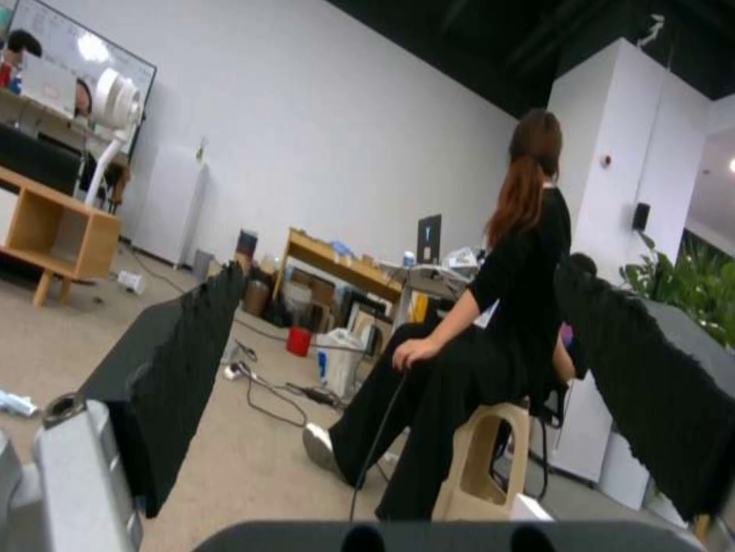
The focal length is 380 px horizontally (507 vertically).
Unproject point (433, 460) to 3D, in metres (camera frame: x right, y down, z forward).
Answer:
(0.195, 0.404, 1.097)

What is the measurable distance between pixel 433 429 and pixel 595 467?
2933 mm

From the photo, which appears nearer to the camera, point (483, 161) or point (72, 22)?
point (72, 22)

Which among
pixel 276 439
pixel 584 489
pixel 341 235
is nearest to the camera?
pixel 276 439

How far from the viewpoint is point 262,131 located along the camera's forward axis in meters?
4.957

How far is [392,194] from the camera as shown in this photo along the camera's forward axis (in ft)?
17.550

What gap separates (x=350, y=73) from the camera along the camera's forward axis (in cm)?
520.4

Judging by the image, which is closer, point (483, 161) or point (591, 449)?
point (591, 449)

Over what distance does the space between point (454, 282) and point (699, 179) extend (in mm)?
4823

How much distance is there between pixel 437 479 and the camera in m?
1.099

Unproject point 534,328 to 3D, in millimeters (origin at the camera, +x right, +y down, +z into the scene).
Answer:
(593, 138, 1323)

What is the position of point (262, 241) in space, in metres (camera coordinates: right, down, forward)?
(-1.384, -0.349, 4.974)

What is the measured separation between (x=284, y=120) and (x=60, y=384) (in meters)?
4.201

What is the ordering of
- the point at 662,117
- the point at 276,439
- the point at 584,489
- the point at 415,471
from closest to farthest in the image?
the point at 415,471 → the point at 276,439 → the point at 584,489 → the point at 662,117

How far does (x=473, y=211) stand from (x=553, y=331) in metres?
4.466

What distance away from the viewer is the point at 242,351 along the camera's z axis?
7.880 ft

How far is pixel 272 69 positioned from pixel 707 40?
5.045 m

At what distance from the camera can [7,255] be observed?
2038mm

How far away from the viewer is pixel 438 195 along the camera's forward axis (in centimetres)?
549.5

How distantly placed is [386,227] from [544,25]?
2756mm

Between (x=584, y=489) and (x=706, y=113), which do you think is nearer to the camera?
(x=584, y=489)

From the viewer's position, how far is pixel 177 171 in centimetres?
447.1

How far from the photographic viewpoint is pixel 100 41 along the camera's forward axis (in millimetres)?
4446
